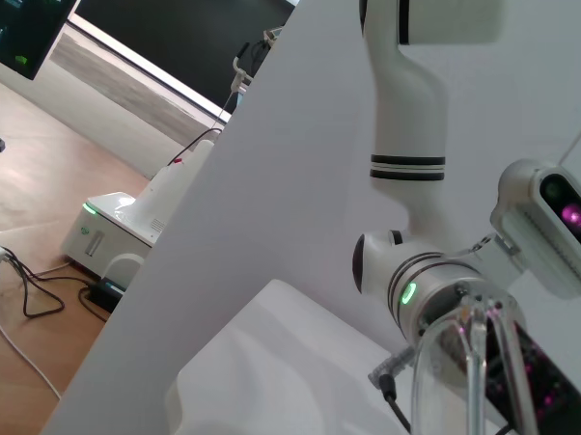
- Say the depth of the spot at pixel (315, 19). [mm]
- About 711 mm from the camera.
- What's the depth of the spot at pixel (532, 33) in this frame? [mm]
- That's 682 mm.
- Which of the spot at pixel (246, 383) or the spot at pixel (174, 234) is the shorter distance from the camera?
- The closer one is the spot at pixel (246, 383).
- how far apart the spot at pixel (246, 383) and the spot at pixel (315, 19)
[mm]
- Estimated: 454 mm.
- How far is the spot at pixel (148, 238) from me, looking through this camera? [mm]
- Estimated at 1770 mm.
- What's the camera's distance to the spot at pixel (138, 251)? [mm]
- Roughly 1782 mm.
- distance from the spot at pixel (174, 234) to the spot at pixel (138, 251)? [mm]
- ~1063 mm
